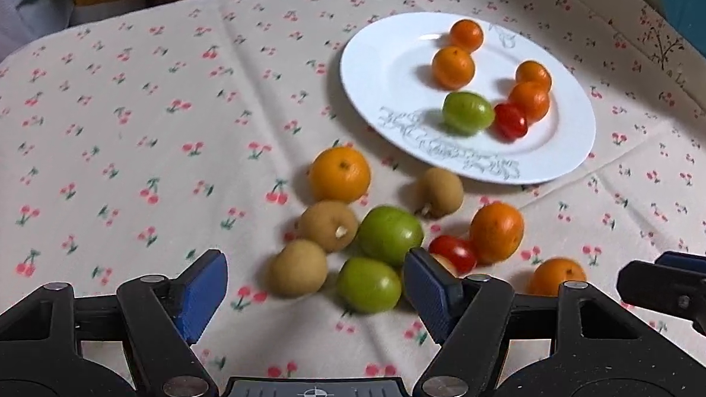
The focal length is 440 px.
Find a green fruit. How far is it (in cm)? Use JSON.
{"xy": [369, 285], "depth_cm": 19.6}
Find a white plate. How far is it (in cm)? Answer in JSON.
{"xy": [363, 98], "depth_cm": 29.8}
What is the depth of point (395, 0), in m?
0.432
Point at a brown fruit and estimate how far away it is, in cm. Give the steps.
Pixel: (299, 268)
Edge pixels: (267, 268), (328, 268)
Size in pixels = 328 - 267 = 61 px
True size ≈ 2.9 cm
Distance = focal length · true size / size in pixels = 440 · 2.9 / 61 = 20.9 cm
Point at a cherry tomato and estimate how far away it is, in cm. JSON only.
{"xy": [510, 121], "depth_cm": 28.4}
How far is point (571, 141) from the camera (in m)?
0.283
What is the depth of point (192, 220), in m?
0.240
